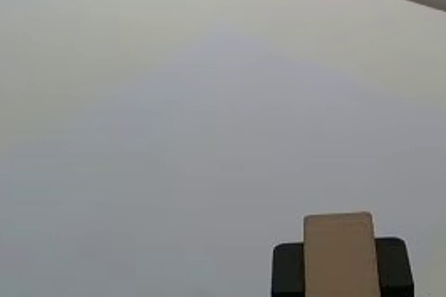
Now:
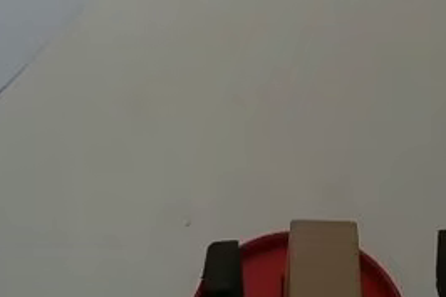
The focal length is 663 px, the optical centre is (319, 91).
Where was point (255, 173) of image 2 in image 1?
out of view
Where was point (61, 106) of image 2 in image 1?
out of view
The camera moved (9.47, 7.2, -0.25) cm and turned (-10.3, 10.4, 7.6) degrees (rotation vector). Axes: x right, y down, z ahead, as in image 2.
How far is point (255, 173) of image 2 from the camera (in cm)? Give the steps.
In image 1: out of view, so can't triangulate
Depth by eye ≈ 24.5 cm
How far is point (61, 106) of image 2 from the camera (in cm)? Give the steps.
In image 1: out of view, so can't triangulate
Depth by eye ≈ 26.0 cm
